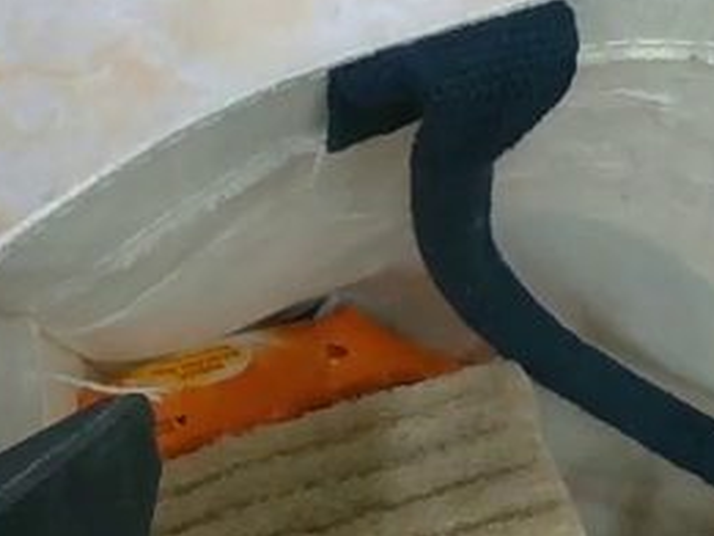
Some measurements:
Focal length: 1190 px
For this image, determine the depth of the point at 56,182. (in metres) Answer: Approx. 0.432m
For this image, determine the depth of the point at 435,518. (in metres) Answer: Approx. 0.272m
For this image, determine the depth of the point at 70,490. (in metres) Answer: Approx. 0.125m
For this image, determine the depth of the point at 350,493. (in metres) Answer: Approx. 0.275m
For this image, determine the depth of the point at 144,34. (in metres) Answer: Approx. 0.446m
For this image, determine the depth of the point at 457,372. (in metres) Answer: Approx. 0.285m
